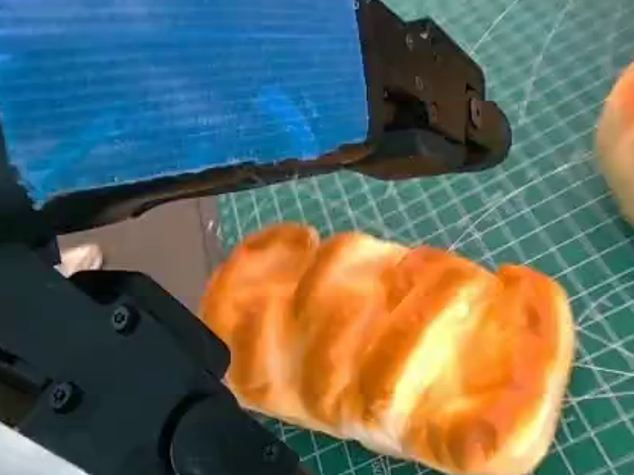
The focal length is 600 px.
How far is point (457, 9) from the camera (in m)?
0.29
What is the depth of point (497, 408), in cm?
13.7
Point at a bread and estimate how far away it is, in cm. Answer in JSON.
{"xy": [428, 358], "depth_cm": 14.5}
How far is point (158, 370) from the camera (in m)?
0.08
